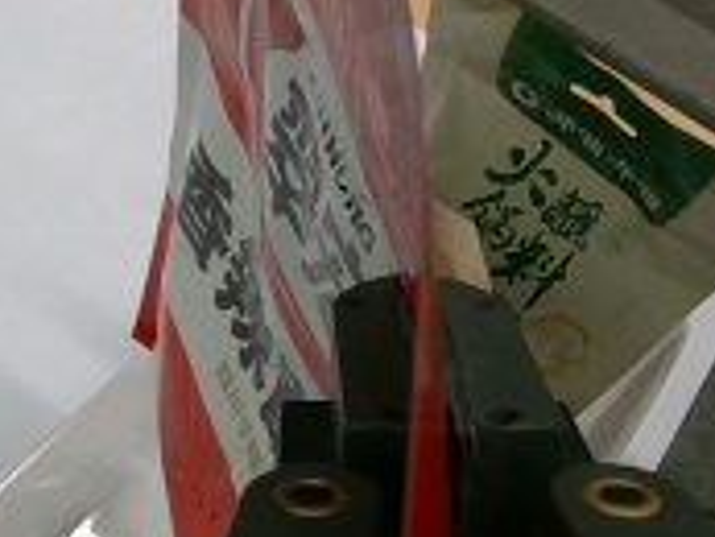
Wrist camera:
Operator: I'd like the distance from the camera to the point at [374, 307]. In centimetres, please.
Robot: 10.5 centimeters, roughly.
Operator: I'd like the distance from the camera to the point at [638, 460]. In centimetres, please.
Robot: 38.4 centimeters, roughly.
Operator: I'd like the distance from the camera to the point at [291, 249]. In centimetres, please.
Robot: 13.8 centimeters, roughly.
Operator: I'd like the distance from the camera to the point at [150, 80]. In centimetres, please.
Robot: 45.0 centimeters, roughly.
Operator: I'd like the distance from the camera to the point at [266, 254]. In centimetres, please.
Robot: 14.9 centimeters, roughly.
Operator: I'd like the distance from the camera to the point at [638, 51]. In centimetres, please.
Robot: 156.4 centimeters, roughly.
